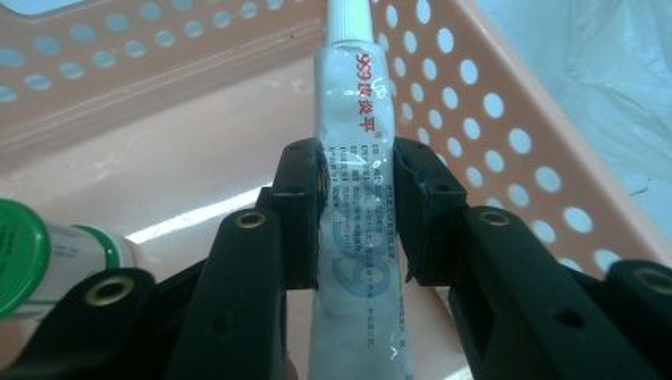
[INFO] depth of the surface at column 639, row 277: 0.063 m
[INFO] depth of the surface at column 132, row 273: 0.064 m
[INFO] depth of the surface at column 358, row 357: 0.088 m
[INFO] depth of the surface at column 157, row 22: 0.162 m
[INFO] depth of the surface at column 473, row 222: 0.076 m
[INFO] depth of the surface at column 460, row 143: 0.142 m
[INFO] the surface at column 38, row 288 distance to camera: 0.106 m
